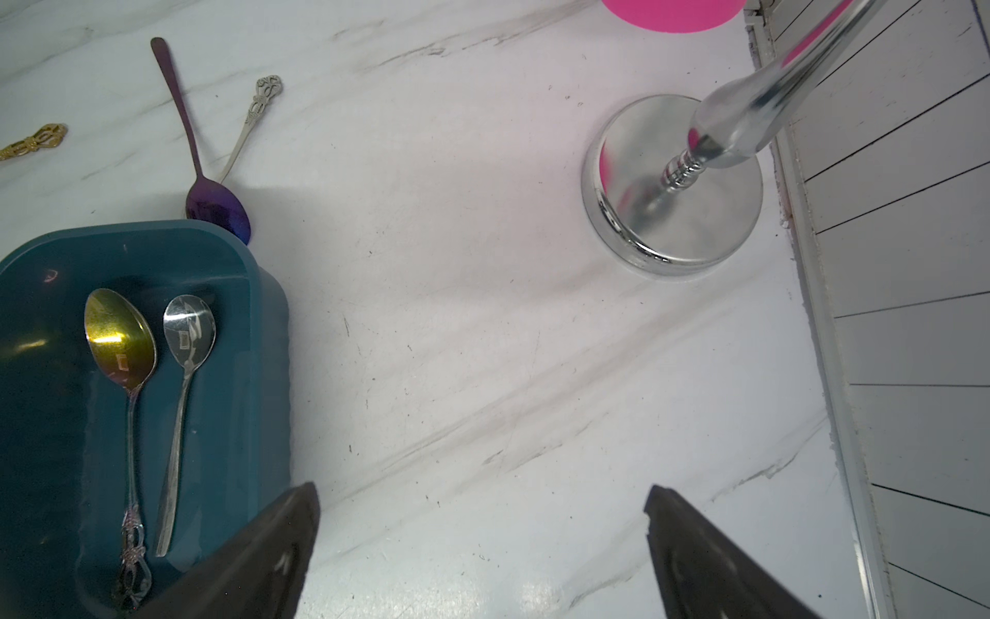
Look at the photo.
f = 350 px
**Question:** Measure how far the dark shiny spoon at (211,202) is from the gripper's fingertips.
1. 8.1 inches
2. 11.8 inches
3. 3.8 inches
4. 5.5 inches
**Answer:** 2

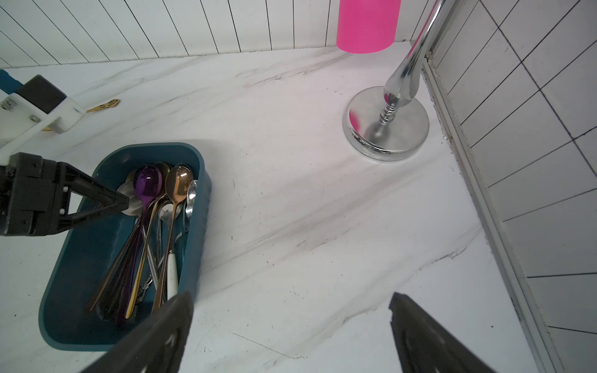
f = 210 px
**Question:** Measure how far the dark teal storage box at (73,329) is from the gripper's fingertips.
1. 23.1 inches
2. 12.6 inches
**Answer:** 2

